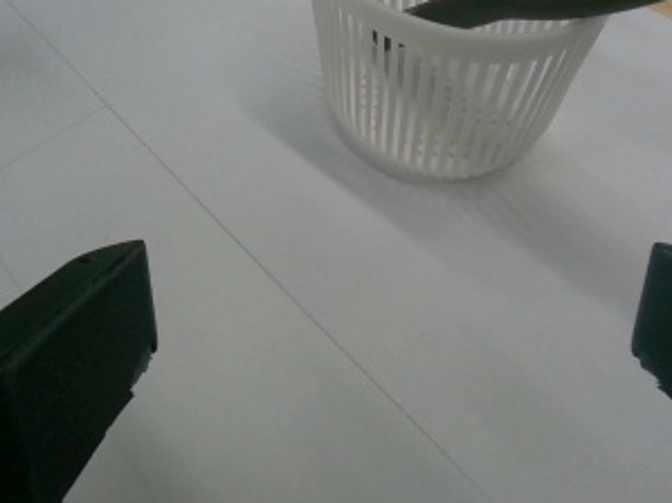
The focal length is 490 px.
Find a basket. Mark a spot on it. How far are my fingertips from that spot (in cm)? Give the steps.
Where the fingertips would meet: pixel (386, 261), depth ≈ 11.2 cm
Basket: pixel (446, 93), depth ≈ 19.9 cm
Forward = object depth - fingertip depth = 19.9 - 11.2 = 8.7 cm
Right of the fingertips ≈ 3.1 cm
Down from the fingertips ≈ -6.3 cm
Straight-line distance = sqrt(forward^2 + right^2 + down^2) = sqrt(8.7^2 + 3.1^2 + (-6.3)^2) = 11.2 cm
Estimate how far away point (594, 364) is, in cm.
20.4
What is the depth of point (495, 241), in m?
0.24
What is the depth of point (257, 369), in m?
0.21
